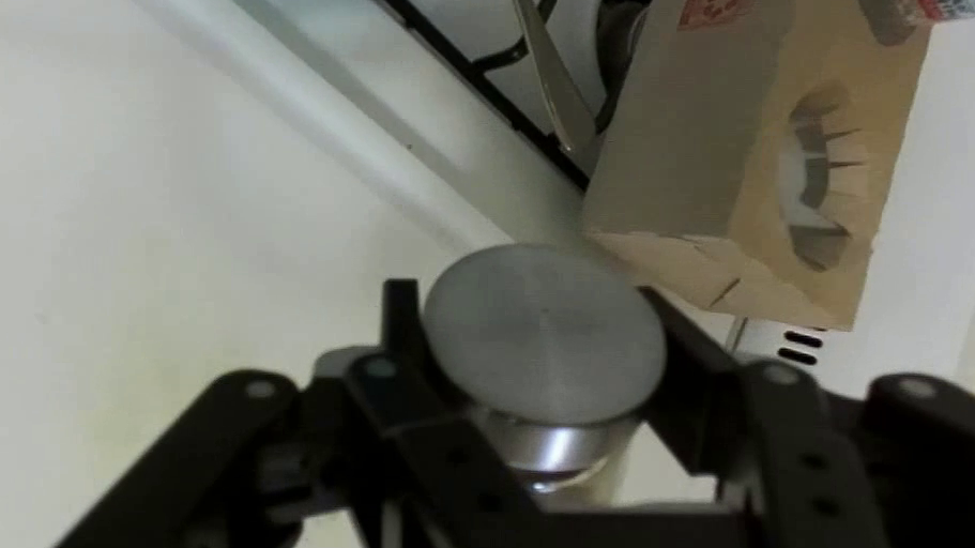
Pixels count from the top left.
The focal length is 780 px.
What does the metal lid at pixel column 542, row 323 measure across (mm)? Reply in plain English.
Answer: The real-world width of the metal lid at pixel column 542, row 323 is close to 43mm.
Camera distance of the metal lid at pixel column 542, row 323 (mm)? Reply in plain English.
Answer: The depth of the metal lid at pixel column 542, row 323 is 142mm.
